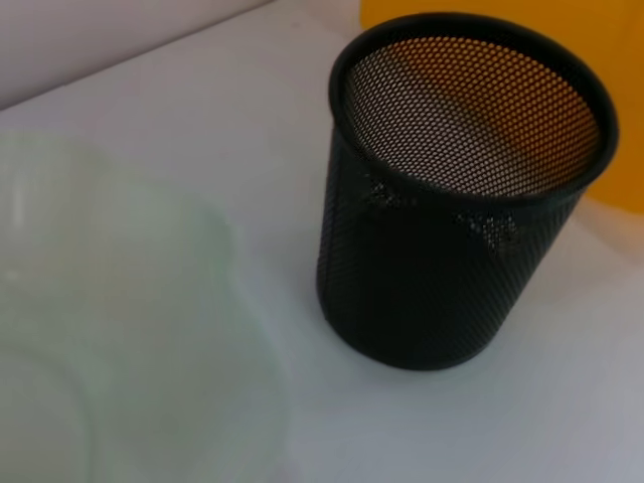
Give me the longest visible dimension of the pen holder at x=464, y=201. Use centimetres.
12.5

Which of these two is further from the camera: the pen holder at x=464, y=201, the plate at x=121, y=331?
plate

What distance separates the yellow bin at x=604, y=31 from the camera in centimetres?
23.5

